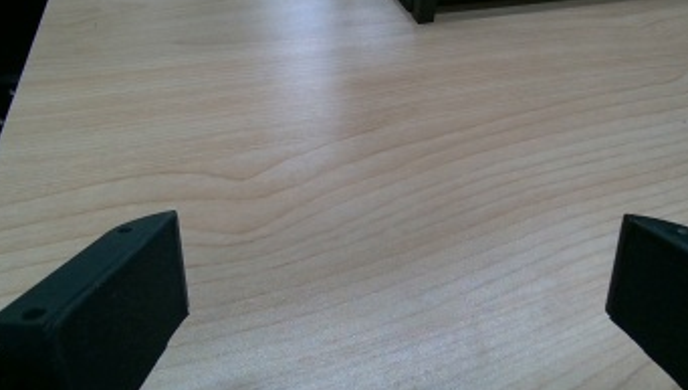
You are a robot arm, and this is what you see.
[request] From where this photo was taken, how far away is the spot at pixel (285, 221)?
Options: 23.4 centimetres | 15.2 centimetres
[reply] 15.2 centimetres
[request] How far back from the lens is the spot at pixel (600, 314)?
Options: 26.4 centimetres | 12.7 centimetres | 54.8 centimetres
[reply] 12.7 centimetres
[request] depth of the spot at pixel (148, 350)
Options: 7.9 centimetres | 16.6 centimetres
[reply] 7.9 centimetres
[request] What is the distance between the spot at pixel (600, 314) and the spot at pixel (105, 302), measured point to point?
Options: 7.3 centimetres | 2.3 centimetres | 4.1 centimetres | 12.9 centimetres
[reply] 12.9 centimetres
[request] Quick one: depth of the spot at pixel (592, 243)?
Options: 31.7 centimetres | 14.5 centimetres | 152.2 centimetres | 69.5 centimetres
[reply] 14.5 centimetres
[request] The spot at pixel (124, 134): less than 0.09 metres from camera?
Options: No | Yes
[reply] No
